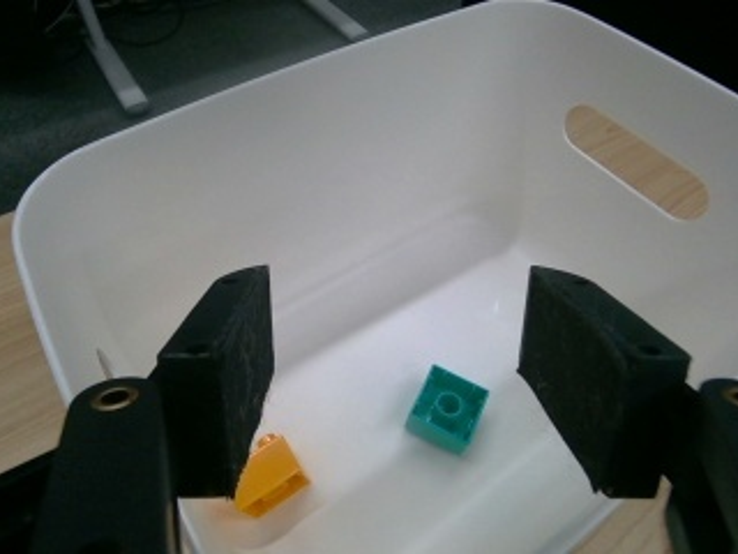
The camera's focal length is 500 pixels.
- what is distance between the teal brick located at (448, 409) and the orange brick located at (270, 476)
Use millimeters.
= 93
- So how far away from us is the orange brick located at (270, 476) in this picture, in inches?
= 9
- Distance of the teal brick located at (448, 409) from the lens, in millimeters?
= 255
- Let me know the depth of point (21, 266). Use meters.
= 0.14
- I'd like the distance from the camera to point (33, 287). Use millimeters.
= 136
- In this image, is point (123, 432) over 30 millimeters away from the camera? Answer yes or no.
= yes
